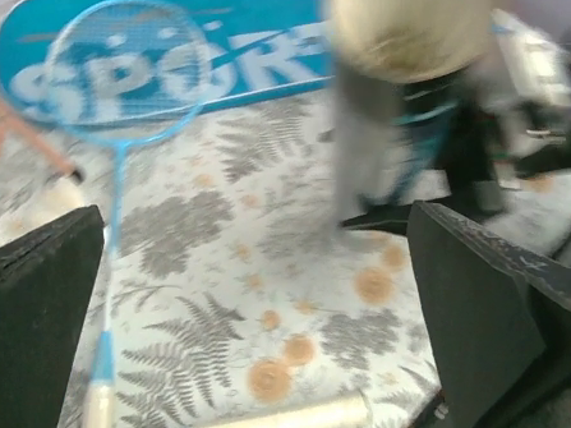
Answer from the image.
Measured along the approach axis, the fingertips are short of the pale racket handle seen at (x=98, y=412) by 3.9 cm.
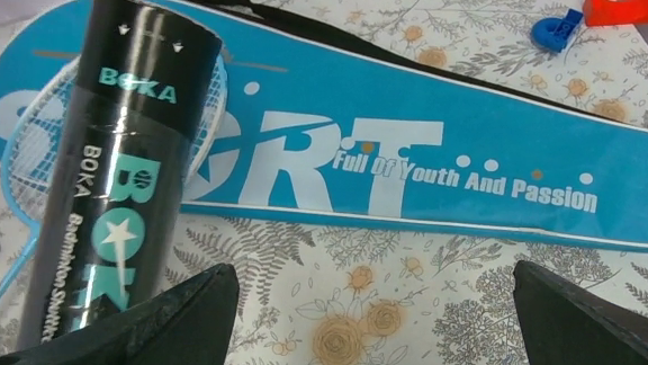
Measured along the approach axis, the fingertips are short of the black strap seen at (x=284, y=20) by 39.7 cm.
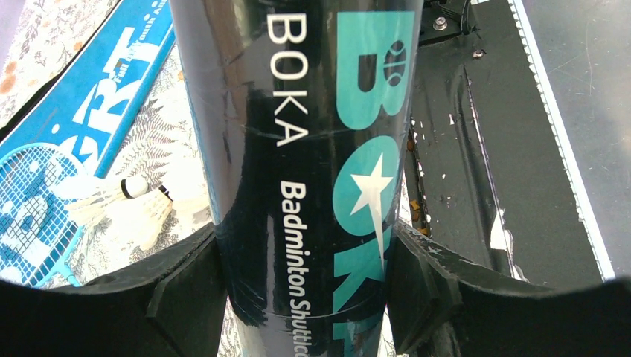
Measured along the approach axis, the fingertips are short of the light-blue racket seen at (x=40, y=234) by 13.1 cm.
